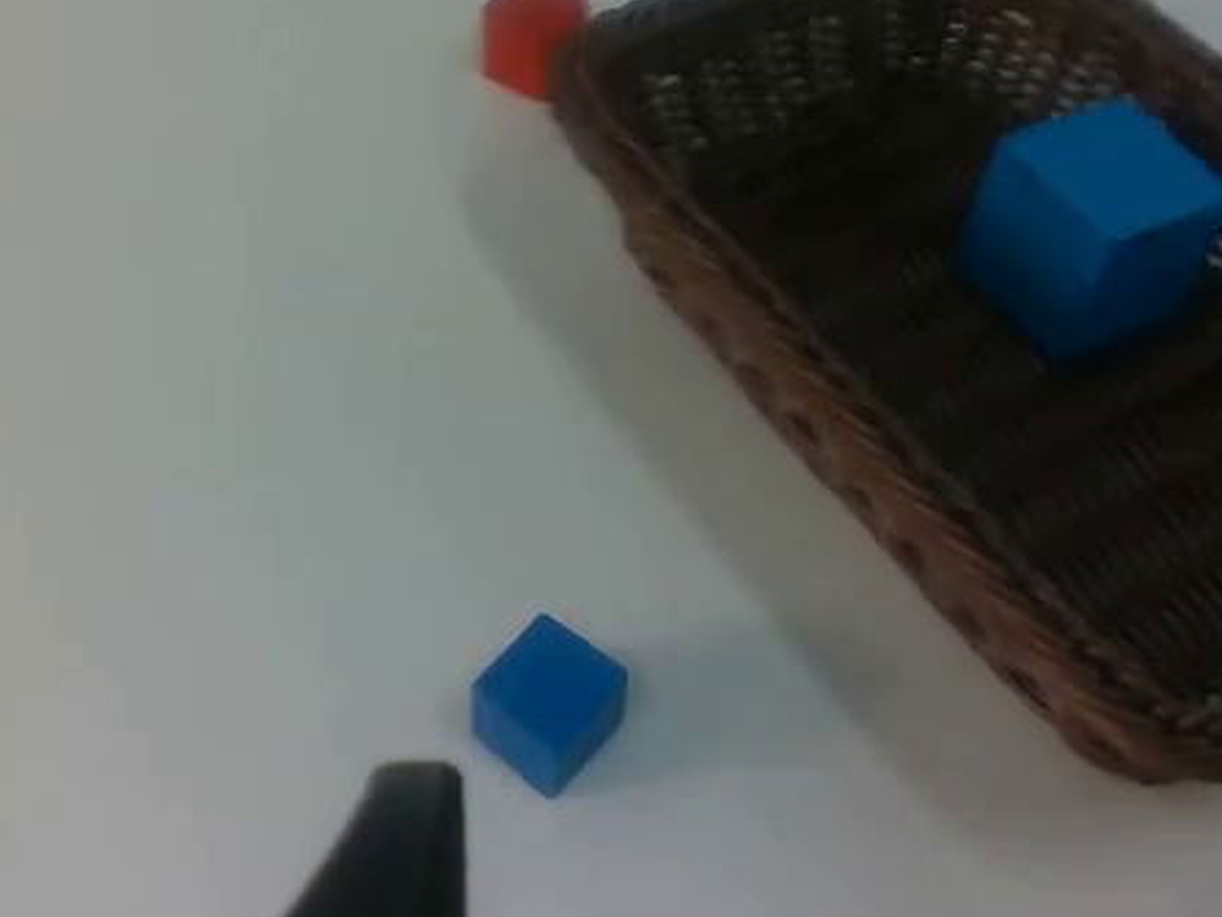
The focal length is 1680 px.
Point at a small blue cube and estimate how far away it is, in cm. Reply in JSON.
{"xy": [546, 703], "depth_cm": 42.0}
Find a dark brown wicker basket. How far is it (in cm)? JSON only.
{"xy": [1146, 524], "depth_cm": 47.5}
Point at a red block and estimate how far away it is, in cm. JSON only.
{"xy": [535, 15], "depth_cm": 58.7}
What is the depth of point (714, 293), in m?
0.461
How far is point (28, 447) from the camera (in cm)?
49.7
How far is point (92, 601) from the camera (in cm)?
46.3
